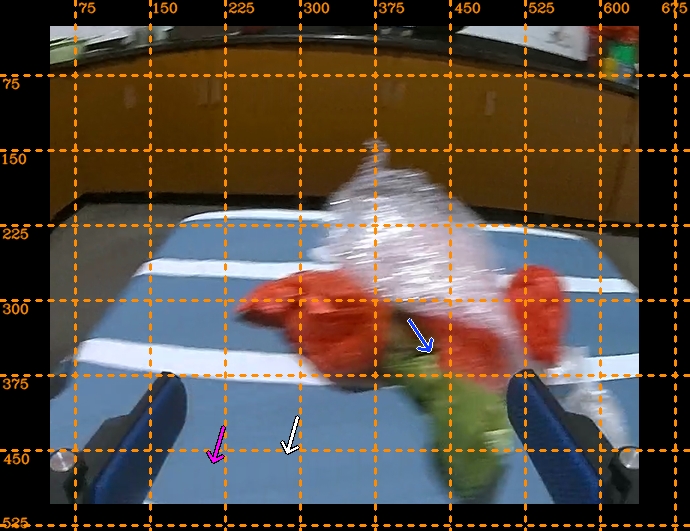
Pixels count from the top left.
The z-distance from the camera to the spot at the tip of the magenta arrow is 20 cm.
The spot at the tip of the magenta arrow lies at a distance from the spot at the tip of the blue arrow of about 15 cm.
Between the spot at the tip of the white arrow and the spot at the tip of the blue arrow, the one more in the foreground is the spot at the tip of the white arrow.
